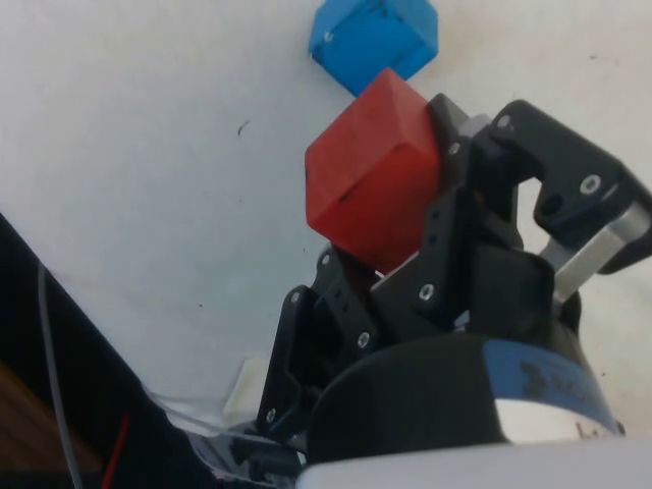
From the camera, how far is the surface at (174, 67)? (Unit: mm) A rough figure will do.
401
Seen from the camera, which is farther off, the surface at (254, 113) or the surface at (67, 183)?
surface at (67, 183)
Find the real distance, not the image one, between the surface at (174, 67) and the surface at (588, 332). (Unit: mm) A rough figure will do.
408
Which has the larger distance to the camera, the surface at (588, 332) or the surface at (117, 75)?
surface at (588, 332)
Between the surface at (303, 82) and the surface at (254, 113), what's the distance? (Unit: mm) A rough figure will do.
43
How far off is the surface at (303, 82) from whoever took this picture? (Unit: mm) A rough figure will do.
399
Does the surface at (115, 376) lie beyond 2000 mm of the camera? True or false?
false
